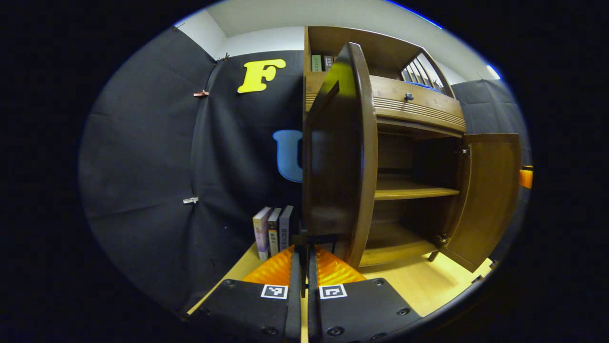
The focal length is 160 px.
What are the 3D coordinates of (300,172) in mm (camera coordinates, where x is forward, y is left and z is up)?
(814, 17, 4)

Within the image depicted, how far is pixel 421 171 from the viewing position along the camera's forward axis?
0.596 metres

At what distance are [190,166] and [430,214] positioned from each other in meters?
1.295

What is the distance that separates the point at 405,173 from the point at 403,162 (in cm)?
6.9

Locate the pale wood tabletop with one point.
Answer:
(418, 281)

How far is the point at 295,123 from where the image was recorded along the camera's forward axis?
794 millimetres

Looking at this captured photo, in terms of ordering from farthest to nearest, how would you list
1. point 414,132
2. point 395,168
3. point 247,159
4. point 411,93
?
point 247,159 > point 395,168 > point 414,132 > point 411,93

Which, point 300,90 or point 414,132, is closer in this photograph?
point 414,132

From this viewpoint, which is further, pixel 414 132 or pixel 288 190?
pixel 288 190

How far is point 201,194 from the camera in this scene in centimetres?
77.7

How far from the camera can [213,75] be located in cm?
72.1

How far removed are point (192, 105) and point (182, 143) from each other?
0.275m

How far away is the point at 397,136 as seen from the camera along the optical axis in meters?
0.642

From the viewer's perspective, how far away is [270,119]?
0.791m

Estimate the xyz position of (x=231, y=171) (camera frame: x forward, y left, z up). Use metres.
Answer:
(0.814, 0.419, 0.013)

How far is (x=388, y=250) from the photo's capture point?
1.516ft

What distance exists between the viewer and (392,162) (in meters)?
0.660

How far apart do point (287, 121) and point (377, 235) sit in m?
0.812
